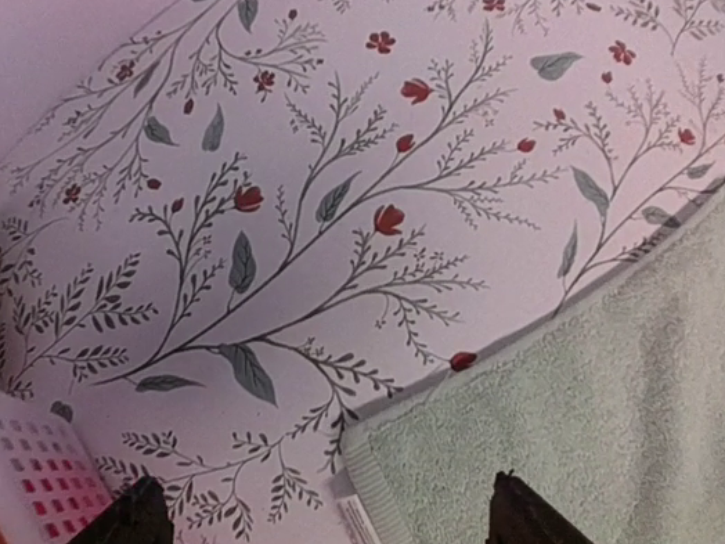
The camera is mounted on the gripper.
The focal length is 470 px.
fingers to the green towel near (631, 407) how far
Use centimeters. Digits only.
16.4
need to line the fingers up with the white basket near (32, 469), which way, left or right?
left
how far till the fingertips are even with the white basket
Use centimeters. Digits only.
4.8
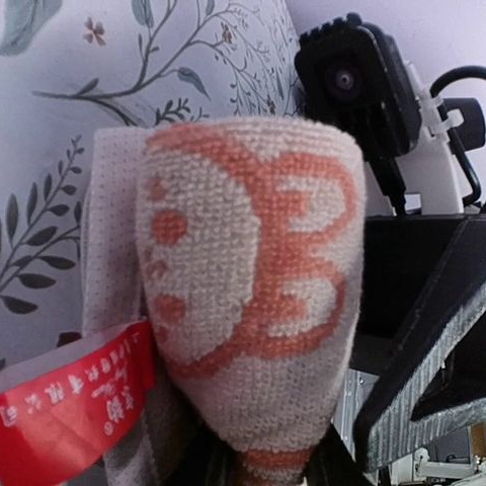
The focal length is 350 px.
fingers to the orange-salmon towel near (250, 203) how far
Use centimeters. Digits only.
6.8
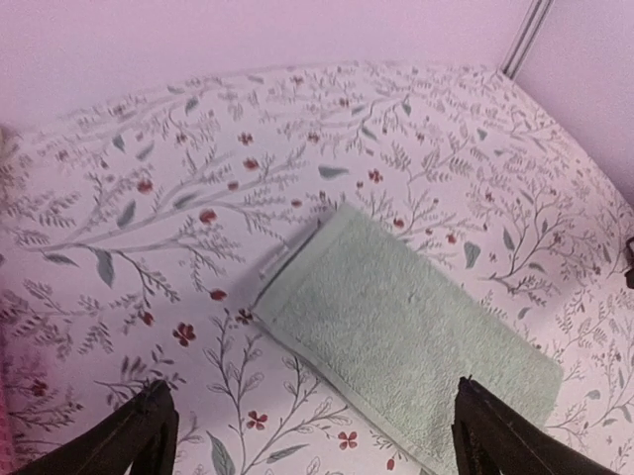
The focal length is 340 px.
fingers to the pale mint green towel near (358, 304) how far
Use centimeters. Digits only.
16.8
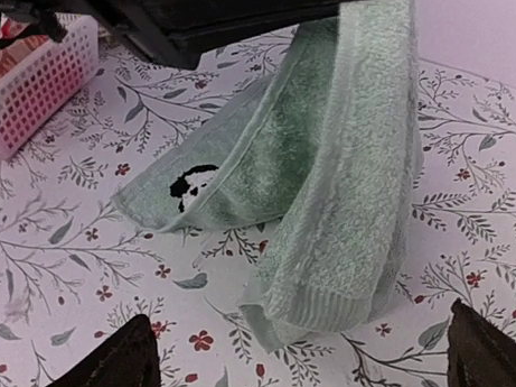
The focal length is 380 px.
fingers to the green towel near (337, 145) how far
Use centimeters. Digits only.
5.8
